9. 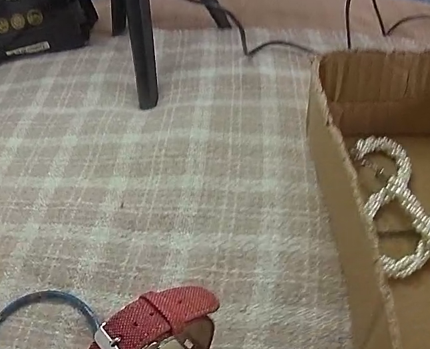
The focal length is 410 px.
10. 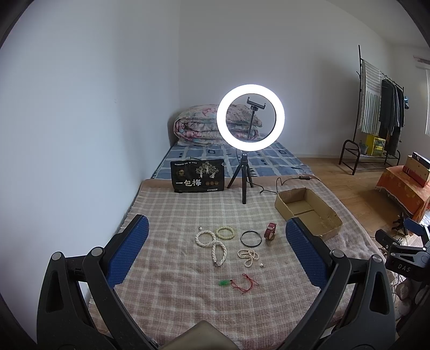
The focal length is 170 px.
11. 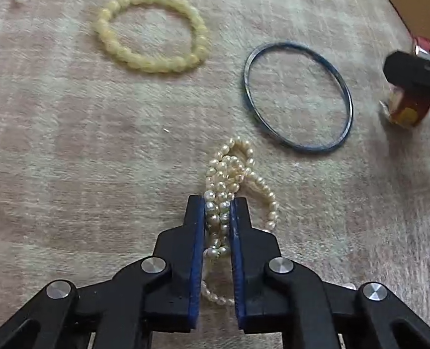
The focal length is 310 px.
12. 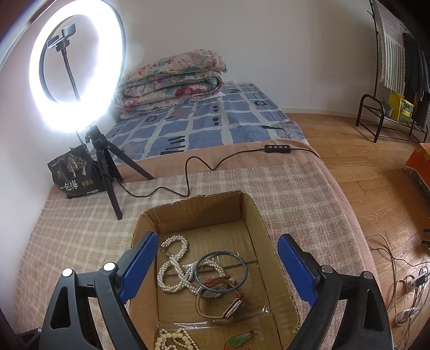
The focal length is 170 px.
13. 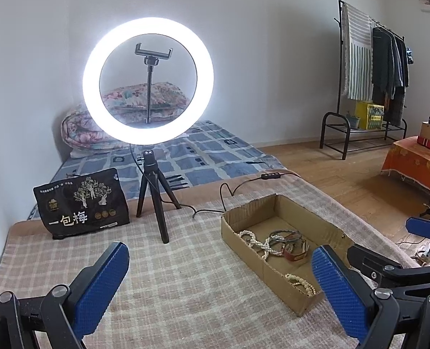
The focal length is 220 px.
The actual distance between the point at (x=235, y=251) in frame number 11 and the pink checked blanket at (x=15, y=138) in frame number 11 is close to 4.2 inches.
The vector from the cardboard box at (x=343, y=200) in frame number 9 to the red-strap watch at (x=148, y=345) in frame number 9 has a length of 4.2 inches.
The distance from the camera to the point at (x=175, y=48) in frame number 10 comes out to 50.7 inches.
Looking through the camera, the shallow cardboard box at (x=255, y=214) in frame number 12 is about 8.5 inches away.
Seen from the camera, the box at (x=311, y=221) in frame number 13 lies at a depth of 17.8 inches.
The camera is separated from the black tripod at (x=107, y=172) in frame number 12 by 11.6 inches.
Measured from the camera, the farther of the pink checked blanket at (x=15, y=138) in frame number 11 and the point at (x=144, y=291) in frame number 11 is the pink checked blanket at (x=15, y=138) in frame number 11.
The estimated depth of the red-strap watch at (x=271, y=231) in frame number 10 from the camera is 18.6 inches.
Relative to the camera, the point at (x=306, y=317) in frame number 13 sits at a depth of 11.2 inches.
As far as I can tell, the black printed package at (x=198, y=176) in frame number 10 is 28.8 inches from the camera.
